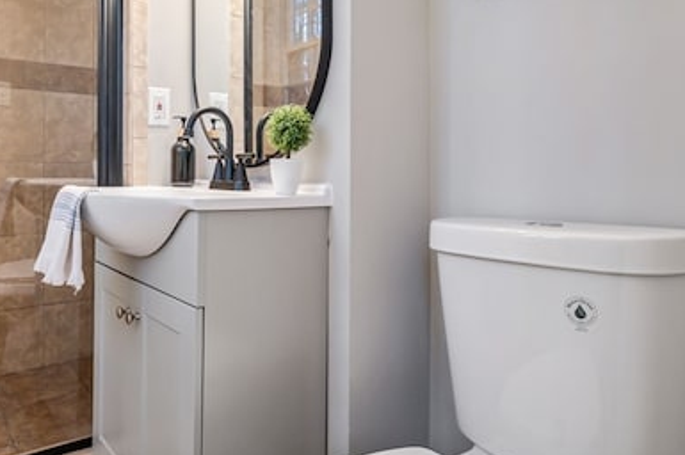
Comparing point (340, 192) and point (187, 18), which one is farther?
point (187, 18)

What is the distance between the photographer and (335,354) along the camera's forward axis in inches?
47.3

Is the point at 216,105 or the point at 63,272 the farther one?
the point at 216,105

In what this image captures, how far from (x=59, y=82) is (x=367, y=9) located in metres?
0.98

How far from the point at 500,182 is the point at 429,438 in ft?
2.12

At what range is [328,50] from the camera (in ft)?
3.82

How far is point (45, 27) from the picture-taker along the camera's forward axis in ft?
4.94

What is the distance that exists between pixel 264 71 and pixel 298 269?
0.59 meters

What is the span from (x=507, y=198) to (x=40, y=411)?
146 cm

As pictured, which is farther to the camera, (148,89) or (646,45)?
(148,89)

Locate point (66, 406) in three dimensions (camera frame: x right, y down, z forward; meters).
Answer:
(-0.84, 0.54, 1.63)

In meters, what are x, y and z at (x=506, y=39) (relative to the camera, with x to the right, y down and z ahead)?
(0.34, -0.40, 1.18)

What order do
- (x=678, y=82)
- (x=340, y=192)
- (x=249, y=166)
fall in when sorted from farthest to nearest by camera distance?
(x=249, y=166) → (x=340, y=192) → (x=678, y=82)

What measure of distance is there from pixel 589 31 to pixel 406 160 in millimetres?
438

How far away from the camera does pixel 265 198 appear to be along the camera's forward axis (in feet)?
3.49

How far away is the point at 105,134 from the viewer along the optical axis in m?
1.58

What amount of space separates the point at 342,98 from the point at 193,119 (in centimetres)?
47

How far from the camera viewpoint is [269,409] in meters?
1.10

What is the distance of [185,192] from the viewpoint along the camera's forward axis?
4.34 ft

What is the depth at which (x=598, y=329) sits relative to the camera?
892 millimetres

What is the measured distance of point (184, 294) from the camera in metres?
1.00

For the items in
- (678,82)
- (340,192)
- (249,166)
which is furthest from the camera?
(249,166)

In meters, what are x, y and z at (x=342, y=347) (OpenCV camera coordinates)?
(-0.01, 0.25, 1.19)
